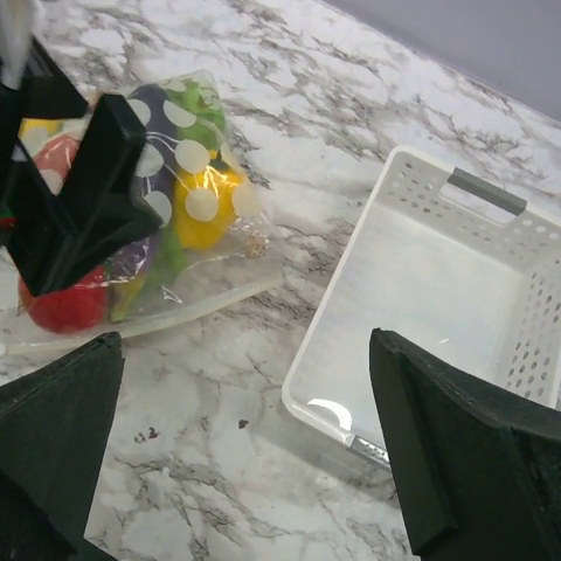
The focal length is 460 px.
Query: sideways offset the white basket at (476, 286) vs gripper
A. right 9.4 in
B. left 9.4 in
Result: A.
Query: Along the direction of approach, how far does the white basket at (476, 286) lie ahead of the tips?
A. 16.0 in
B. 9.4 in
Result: B.
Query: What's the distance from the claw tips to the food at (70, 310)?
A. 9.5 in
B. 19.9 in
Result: A.
